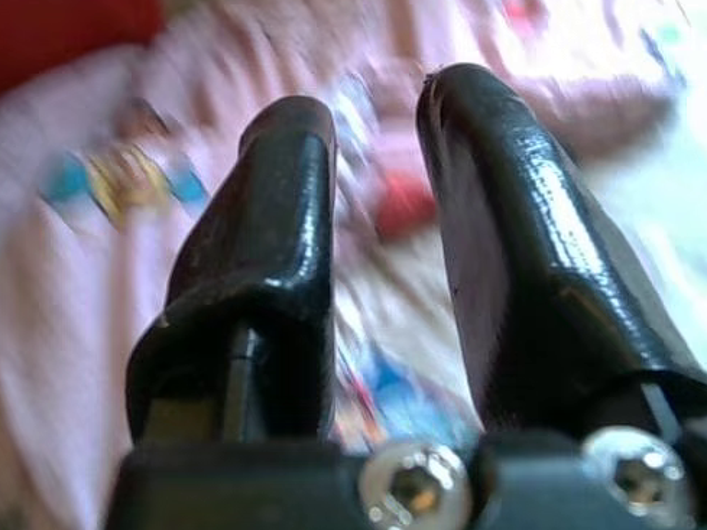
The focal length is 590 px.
What's nearer the camera in this picture, the spot at pixel (169, 435) or the spot at pixel (162, 145)?
=> The spot at pixel (169, 435)
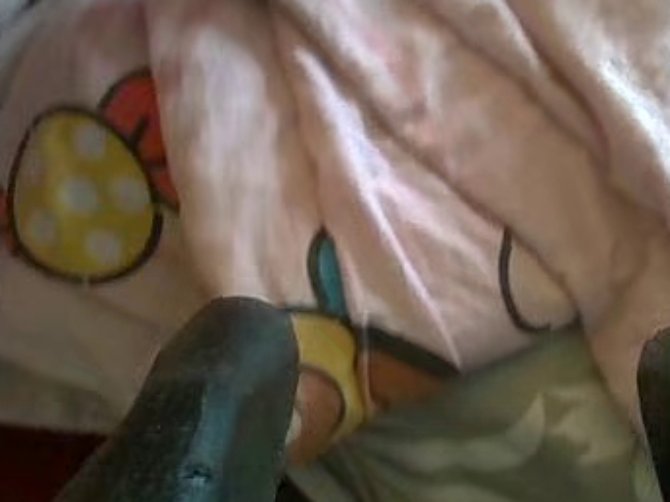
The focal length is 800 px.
What's nearer the camera in this picture, the spot at pixel (325, 336) or the spot at pixel (90, 36)?
=> The spot at pixel (325, 336)
